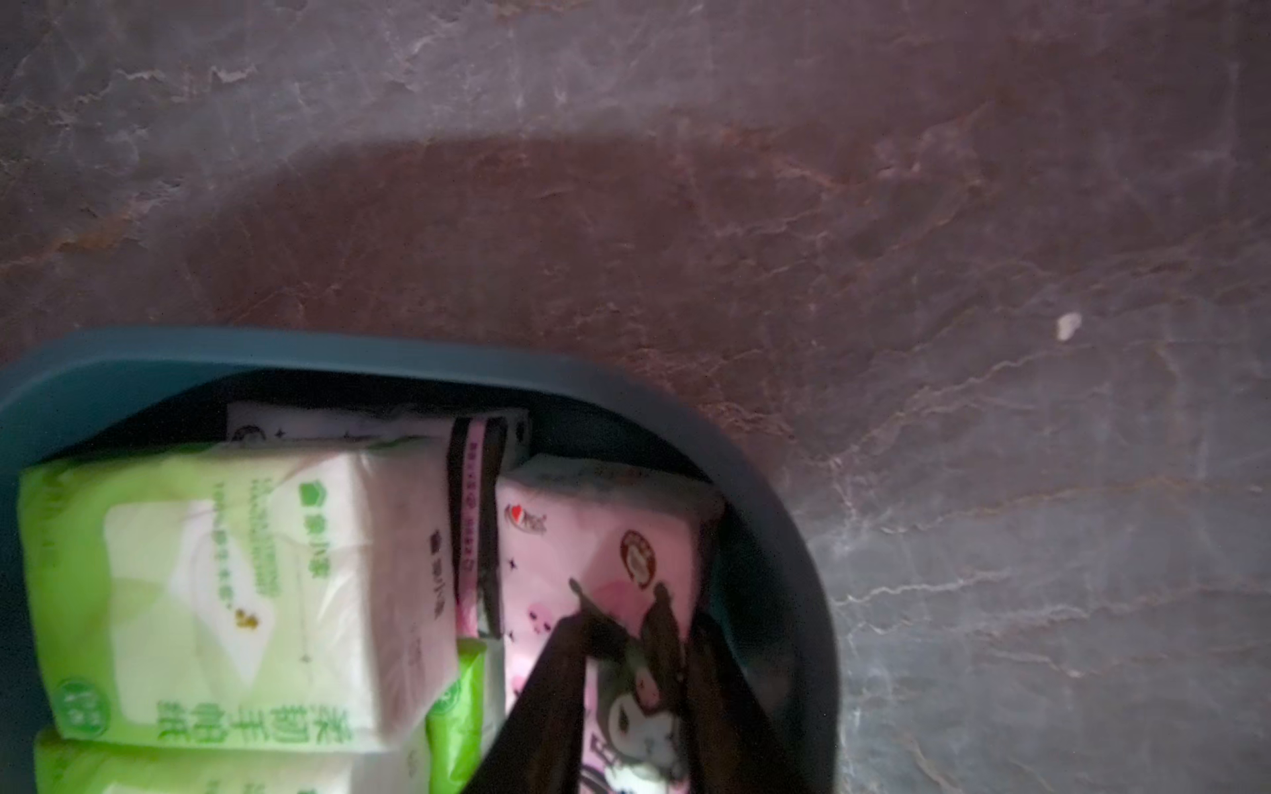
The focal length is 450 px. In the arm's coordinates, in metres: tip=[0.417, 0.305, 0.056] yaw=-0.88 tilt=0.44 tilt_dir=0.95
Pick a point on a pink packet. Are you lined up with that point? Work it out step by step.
Pink packet: at (604, 536)
Where the gripper would land: (629, 642)
Error right in the picture ≈ -0.004 m
Error up in the picture ≈ 0.024 m
Picture right, in the arm's axes = (cos(yaw), sin(yaw)) = (cos(-0.88), sin(-0.88)) = (0.637, -0.771)
Picture up, in the arm's axes = (-sin(yaw), cos(yaw)) = (0.771, 0.637)
Move = error right * picture right + error up * picture up = -0.004 * (0.637, -0.771) + 0.024 * (0.771, 0.637) = (0.016, 0.018) m
New position = tip + move = (0.417, 0.305) + (0.016, 0.018) = (0.433, 0.323) m
Length of the move = sqrt(0.016^2 + 0.018^2) = 0.024 m
Lined up (within 0.02 m)? 0.024 >= 0.02, so no
